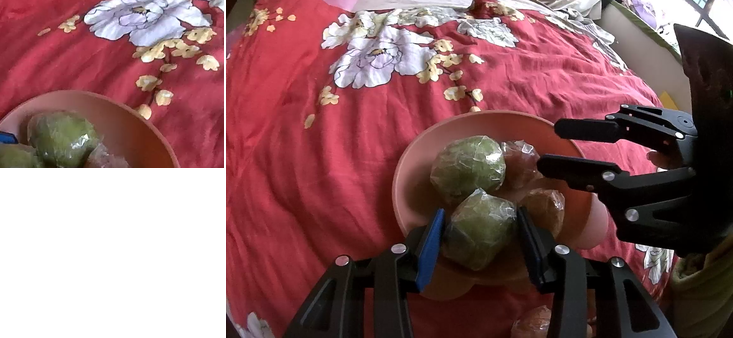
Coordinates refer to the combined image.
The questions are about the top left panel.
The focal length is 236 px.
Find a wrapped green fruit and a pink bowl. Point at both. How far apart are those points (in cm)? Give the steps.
Wrapped green fruit: pixel (64, 141), depth ≈ 14.7 cm
Pink bowl: pixel (160, 141), depth ≈ 15.1 cm
Difference in the image plane ≈ 6.1 cm
Depth difference = 15.1 − 14.7 = 0.4 cm
Total distance = √(difference in the image plane² + depth difference²) = √(6.1² + 0.4²) = 6.1 cm
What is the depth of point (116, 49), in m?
0.239
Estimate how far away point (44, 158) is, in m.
0.148
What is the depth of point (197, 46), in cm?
22.5
